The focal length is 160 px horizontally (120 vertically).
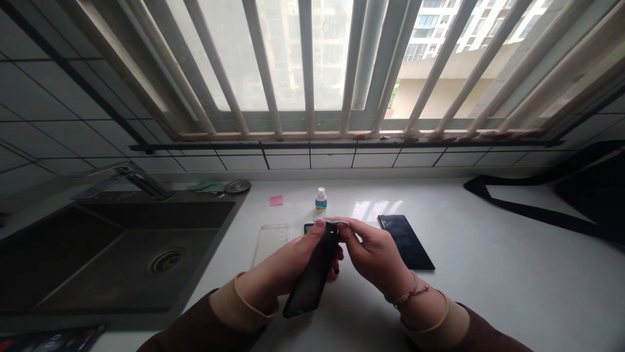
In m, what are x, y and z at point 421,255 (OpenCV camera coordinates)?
(0.225, 0.225, 0.337)

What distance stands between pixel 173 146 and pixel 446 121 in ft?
2.75

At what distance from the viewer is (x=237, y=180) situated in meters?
0.57

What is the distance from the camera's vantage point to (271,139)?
0.48 meters

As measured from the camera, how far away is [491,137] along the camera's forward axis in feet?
1.58

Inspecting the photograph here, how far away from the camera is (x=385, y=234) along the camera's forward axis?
0.24 metres

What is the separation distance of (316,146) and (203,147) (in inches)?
13.92

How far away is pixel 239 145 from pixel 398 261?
0.53 m

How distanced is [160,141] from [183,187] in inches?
8.62

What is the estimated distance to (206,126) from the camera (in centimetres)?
46.1

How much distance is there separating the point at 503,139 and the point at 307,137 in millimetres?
614

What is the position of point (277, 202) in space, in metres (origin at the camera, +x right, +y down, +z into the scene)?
(-0.122, 0.105, 0.485)

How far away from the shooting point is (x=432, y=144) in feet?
1.64

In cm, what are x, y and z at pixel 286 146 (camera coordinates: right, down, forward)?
(-9.8, -13.0, 49.6)

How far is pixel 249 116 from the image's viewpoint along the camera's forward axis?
449 mm

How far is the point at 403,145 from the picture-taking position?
1.653ft

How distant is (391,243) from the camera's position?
0.23m

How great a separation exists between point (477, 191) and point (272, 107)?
2.420ft
